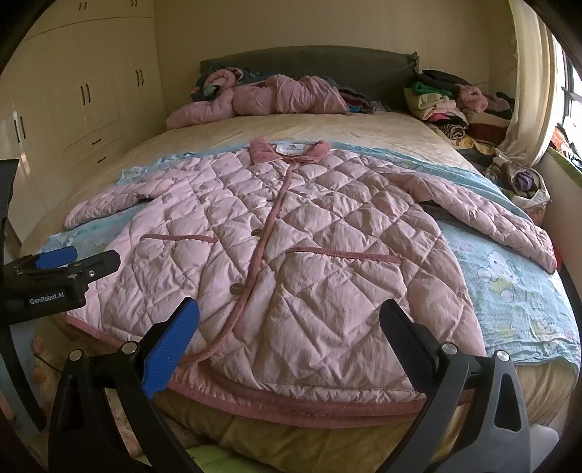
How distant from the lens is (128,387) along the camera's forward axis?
0.042 metres

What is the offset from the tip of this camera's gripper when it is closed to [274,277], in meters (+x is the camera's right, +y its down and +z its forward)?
(-0.018, 0.008, 0.122)

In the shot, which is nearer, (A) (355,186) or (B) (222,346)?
(B) (222,346)

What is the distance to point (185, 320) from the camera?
0.303 ft

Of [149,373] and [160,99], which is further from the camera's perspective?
[160,99]

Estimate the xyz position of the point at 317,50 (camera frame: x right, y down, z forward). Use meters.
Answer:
(0.262, -1.761, 1.522)

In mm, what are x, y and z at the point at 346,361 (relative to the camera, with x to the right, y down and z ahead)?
(49, 105, 167)

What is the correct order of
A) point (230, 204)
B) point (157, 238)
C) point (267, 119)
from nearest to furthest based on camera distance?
point (157, 238) → point (230, 204) → point (267, 119)

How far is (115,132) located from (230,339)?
2.637 meters

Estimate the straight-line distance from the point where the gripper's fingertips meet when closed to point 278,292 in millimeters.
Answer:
103

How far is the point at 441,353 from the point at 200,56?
2.971 meters

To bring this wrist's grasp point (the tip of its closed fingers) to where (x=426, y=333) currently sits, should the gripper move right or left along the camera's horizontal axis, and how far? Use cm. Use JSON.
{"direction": "right", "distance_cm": 5.3}

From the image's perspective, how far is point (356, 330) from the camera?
18.7 cm

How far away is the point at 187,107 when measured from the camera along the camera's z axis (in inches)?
53.69

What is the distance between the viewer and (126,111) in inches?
66.54

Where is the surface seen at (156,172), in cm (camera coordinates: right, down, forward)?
(-39.7, -19.9, 56.2)

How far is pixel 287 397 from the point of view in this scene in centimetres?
15.7

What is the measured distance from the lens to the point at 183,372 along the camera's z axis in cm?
18.0

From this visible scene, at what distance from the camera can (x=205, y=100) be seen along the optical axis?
1422 mm

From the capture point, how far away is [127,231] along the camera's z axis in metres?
0.328

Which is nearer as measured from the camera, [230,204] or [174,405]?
[174,405]

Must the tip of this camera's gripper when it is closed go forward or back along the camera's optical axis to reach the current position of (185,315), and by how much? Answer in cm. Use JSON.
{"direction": "back", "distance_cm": 3.6}

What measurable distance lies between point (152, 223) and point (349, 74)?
80.78 inches

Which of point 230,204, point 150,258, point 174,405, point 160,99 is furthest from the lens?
point 160,99

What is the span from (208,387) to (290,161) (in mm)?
526

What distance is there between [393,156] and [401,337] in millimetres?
639

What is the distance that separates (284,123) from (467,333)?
1188 mm
